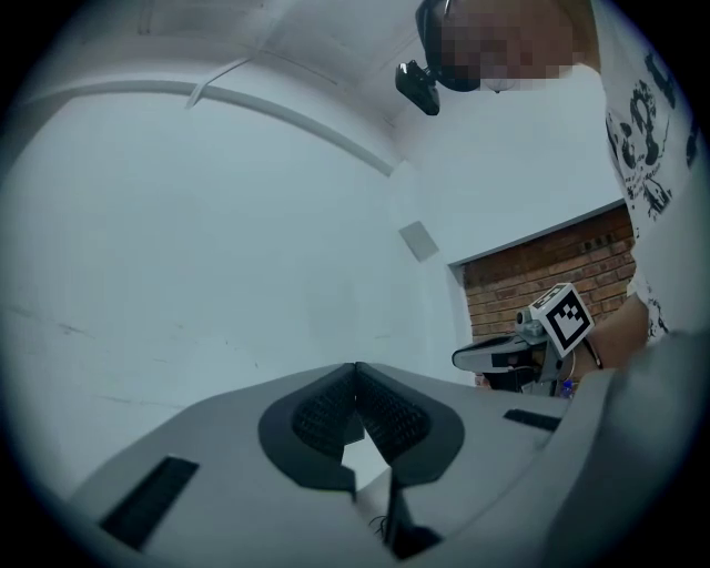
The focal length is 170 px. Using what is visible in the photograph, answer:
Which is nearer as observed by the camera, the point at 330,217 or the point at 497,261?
the point at 330,217

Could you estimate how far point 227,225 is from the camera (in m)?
0.438

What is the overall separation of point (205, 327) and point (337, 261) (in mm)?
493

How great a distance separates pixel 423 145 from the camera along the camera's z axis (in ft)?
3.570

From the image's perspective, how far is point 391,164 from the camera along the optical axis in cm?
107.2

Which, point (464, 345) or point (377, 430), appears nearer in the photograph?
point (377, 430)

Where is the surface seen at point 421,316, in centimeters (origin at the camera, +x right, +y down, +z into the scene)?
(37.2, 20.1, 90.5)

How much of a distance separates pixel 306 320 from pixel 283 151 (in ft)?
2.445

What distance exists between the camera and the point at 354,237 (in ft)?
2.439

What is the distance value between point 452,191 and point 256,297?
119.7 cm

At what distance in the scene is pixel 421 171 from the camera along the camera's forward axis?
1084mm

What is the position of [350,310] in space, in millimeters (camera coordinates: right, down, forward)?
(-21, 110, 637)

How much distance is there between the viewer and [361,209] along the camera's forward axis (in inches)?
32.42

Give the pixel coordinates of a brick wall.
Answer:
[521, 266]

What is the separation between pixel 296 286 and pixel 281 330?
14.7 cm

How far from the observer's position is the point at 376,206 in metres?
0.911

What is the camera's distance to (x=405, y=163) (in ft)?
3.497

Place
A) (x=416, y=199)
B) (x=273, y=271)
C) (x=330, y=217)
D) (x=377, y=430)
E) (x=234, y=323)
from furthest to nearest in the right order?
(x=416, y=199), (x=330, y=217), (x=273, y=271), (x=234, y=323), (x=377, y=430)
